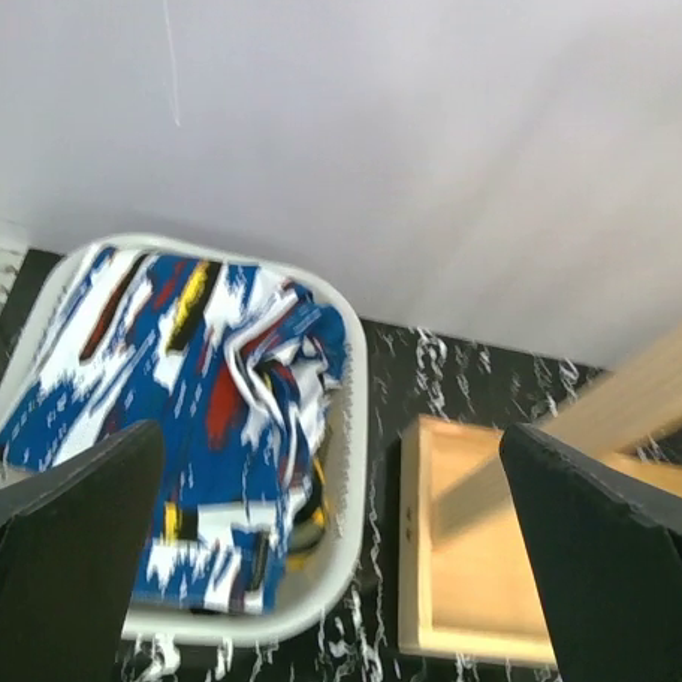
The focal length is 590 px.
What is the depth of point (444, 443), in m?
0.675
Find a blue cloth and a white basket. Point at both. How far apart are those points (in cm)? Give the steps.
Blue cloth: at (225, 352), depth ≈ 48.5 cm
White basket: at (310, 591), depth ≈ 44.2 cm
Difference in the image plane ≈ 19.6 cm
Depth difference = 48.5 - 44.2 = 4.3 cm
Straight-line distance = √(difference in the image plane² + depth difference²) = √(19.6² + 4.3²) = 20.1 cm
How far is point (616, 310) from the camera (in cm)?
73.8
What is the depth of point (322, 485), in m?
0.475
